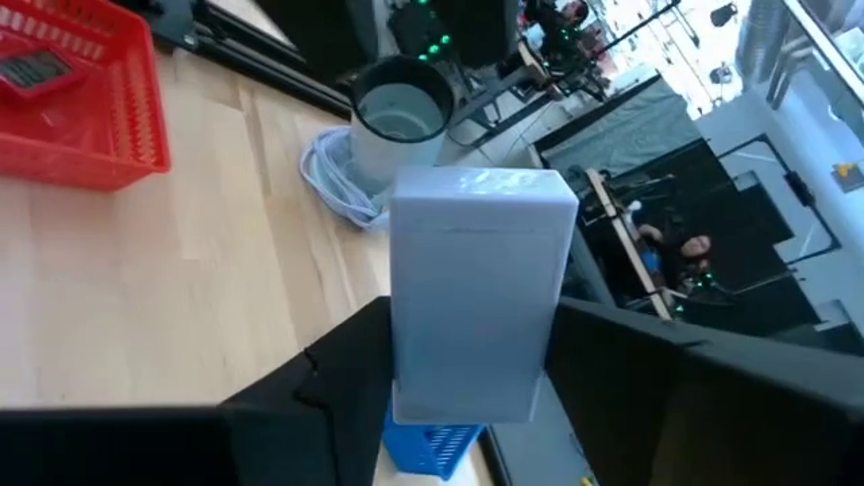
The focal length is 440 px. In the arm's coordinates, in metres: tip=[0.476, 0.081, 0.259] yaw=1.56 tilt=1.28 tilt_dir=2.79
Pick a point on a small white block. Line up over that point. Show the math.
Small white block: at (479, 289)
Where the gripper would land: below the picture
Error right in the picture ≈ -0.015 m
Error up in the picture ≈ -0.007 m (as if seen from straight overhead; perspective puts the point's pixel above the landing spot)
Picture right, in the arm's axes = (cos(yaw), sin(yaw)) = (cos(1.56), sin(1.56)) = (0.011, 1.000)
Picture up, in the arm's axes = (-sin(yaw), cos(yaw)) = (-1.000, 0.011)
Move = error right × picture right + error up × picture up = -0.015 × (0.011, 1.000) + (-0.007) × (-1.000, 0.011) = (0.007, -0.015) m
Target = tip + move = (0.476, 0.081) + (0.007, -0.015) = (0.483, 0.066) m
Length of the move = √(0.007² + (-0.015)²) = 0.017 m
Already lined up (within 0.02 m)? 0.017 < 0.02, so yes
